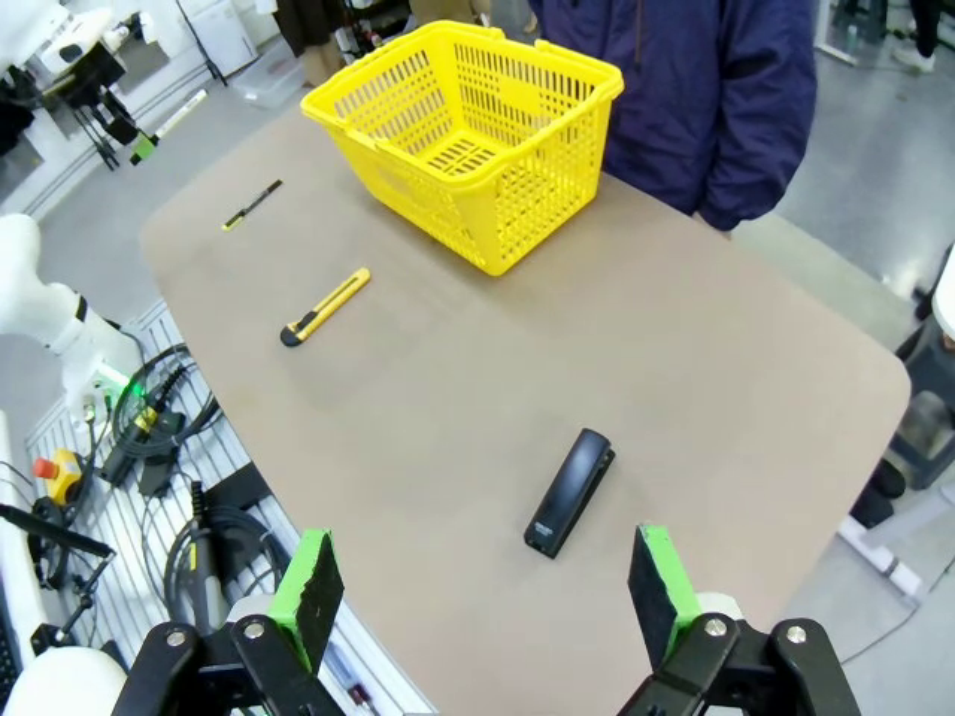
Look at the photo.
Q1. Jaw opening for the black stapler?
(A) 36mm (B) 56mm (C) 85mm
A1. (A)

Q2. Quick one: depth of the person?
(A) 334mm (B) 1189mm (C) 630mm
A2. (C)

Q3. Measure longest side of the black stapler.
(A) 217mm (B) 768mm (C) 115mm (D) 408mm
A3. (C)

